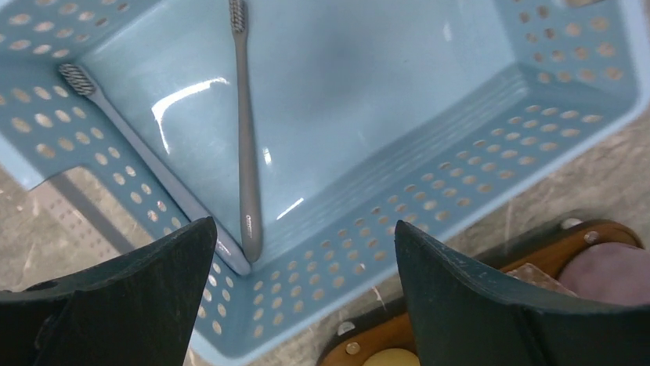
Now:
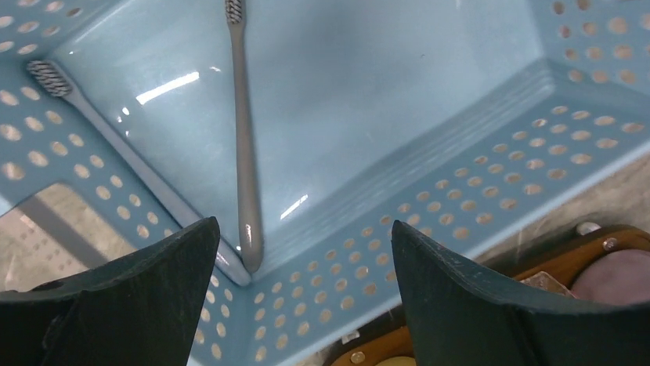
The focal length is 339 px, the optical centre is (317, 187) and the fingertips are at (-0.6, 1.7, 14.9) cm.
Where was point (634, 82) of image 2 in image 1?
[592, 79]
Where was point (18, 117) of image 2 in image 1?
[50, 109]
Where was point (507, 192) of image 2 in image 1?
[484, 179]
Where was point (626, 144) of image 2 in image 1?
[586, 132]
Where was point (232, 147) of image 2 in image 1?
[234, 143]
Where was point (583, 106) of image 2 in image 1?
[553, 103]
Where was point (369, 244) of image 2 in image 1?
[360, 232]
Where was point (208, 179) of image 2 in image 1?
[213, 172]
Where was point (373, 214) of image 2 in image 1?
[365, 206]
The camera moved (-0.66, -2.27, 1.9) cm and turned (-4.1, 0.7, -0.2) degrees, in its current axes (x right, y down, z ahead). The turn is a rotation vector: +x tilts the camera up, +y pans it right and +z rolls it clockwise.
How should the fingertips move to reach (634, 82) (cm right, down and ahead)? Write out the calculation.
Same point in image 1: (592, 79)
Lens distortion: small
Without the rotation = (592, 79) rotated by (4.1, -0.7, 0.2) degrees = (593, 54)
Parallax in x = 593 - 634 = -41 px
Pixels from centre = 593 - 317 = 276 px
Depth = (focal length × move right - pixels from centre × move ahead) / parallax = (339 × (-0.66) - 276 × 1.9) / (-41) = (-223.74 - 524.4) / (-41) = -748.14 / (-41) = 18.2 cm
Right of the camera ≈ 17.2 cm
Down from the camera ≈ -5.7 cm
Offset = (right, down, depth) - fingertips = (17.2, -5.7, 18.2) - (-0.6, 1.7, 14.9) = (17.8, -7.4, 3.3) cm
Between the fingers? no
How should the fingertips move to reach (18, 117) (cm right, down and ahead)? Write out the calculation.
Same point in image 1: (50, 109)
Lens distortion: small
Without the rotation = (50, 109) rotated by (4.1, -0.7, 0.2) degrees = (38, 81)
Parallax in y = 81 - 117 = -36 px
Pixels from centre = 81 - 187 = -106 px
Depth = (focal length × move down - pixels from centre × move ahead) / parallax = (339 × (-2.27) - (-106) × 1.9) / (-36) = (-769.53 - (-201.4)) / (-36) = -568.13 / (-36) = 15.8 cm
Right of the camera ≈ -14.2 cm
Down from the camera ≈ -3.3 cm
Offset = (right, down, depth) - fingertips = (-14.2, -3.3, 15.8) - (-0.6, 1.7, 14.9) = (-13.6, -5.0, 0.9) cm
Between the fingers? no
